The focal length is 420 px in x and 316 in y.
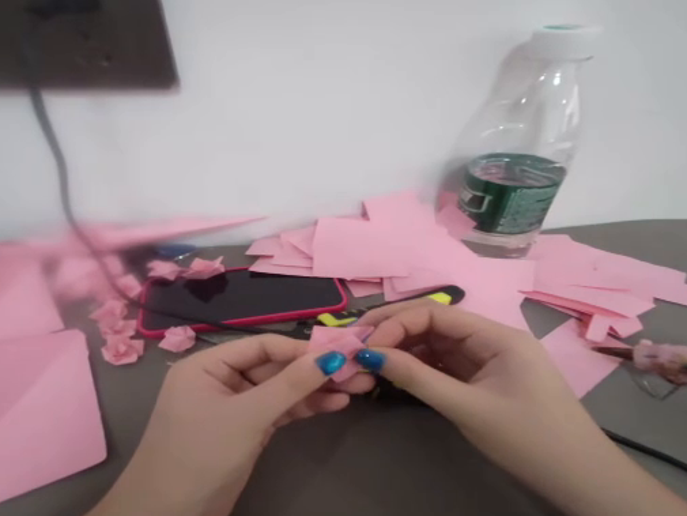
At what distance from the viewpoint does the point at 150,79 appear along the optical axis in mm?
234

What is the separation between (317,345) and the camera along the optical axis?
206 mm

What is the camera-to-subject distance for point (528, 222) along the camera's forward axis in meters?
0.31

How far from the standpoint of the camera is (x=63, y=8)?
191 millimetres

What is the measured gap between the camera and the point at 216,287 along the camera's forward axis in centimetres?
34.1

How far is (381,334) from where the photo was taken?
21.5 centimetres

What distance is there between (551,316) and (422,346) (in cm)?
11.9

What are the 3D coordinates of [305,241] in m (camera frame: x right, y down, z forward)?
(-0.033, -0.019, 0.359)

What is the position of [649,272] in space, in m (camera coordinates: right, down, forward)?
(0.239, 0.014, 0.363)

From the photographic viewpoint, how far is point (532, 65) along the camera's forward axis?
246 millimetres

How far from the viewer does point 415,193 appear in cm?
35.4

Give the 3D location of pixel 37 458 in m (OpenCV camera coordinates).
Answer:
(-0.161, 0.140, 0.214)

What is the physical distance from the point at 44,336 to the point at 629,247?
18.37 inches

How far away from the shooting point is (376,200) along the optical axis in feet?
1.16

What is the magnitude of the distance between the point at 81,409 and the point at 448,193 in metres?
0.32

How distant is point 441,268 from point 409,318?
0.13 metres
